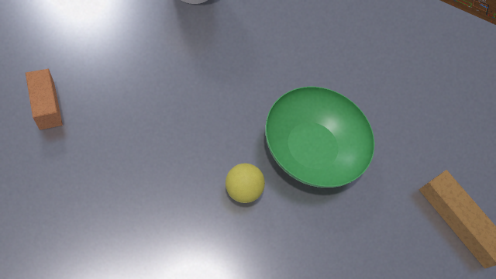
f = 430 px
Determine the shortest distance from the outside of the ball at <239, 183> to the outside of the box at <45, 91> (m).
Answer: 0.180
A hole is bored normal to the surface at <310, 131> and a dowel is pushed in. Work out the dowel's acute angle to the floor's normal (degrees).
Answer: 0
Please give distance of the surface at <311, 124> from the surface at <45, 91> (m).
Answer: 0.287
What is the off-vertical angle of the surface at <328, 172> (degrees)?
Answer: 65
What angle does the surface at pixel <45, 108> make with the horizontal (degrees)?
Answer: 0
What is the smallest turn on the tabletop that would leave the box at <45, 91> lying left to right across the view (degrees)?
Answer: 70
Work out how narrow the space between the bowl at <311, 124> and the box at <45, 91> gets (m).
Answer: 0.211
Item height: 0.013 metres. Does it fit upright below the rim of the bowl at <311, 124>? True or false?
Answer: true
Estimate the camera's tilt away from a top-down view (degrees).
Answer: 29
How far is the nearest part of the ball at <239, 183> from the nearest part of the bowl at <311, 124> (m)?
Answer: 0.020
